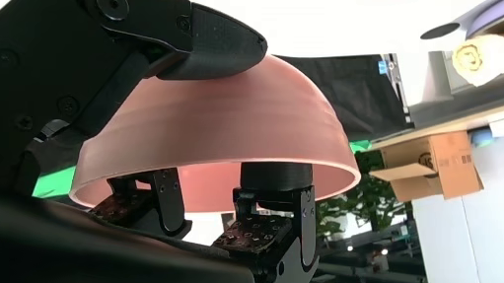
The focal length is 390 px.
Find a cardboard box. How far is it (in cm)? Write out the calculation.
Pixel: (429, 166)
Opposite edges: (386, 180), (472, 159)
Size in the image = sqrt((472 - 386)**2 + (180 - 159)**2) = 89 px
Actual size ~ 43.8 cm
Distance = focal length * actual size / size in the image = 390 * 43.8 / 89 = 191.9 cm
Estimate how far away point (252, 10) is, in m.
0.409
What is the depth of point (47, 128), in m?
0.073
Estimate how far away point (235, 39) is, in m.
0.108
